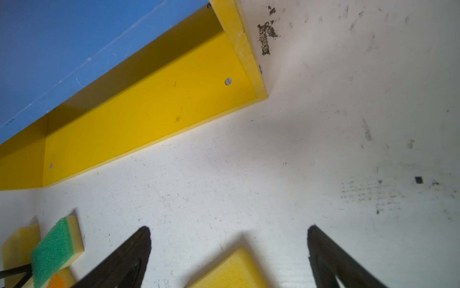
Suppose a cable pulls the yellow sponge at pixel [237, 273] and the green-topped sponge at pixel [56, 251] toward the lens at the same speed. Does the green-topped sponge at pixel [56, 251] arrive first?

No.

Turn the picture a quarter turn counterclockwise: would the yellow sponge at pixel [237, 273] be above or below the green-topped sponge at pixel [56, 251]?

Above.

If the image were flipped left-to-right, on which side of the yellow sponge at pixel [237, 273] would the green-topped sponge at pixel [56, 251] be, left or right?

Right.

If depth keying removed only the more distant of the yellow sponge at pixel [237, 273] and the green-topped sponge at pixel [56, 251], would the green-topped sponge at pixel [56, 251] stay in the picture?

No.

